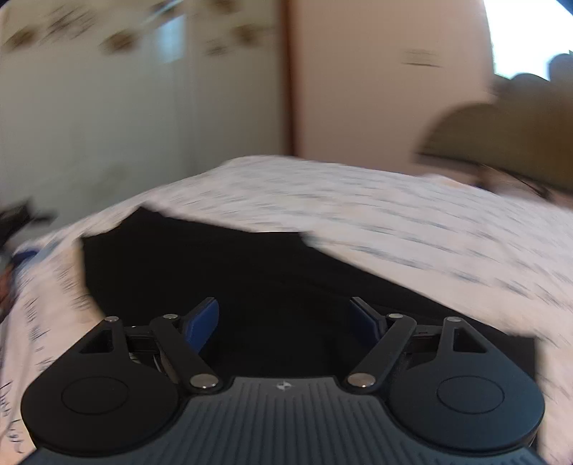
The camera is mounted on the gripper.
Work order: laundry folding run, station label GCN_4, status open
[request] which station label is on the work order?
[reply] The station label is GCN_4.
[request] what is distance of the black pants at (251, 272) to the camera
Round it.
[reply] The photo places the black pants at (251, 272) at a depth of 26 cm.
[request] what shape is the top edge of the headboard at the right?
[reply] curved, scalloped
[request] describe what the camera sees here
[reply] A gripper with two dark jaws is held over a bed where dark clothing is spread on a white patterned cover, with a headboard and a bright window behind.
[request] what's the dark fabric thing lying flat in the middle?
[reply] It looks like a pair of black pants.
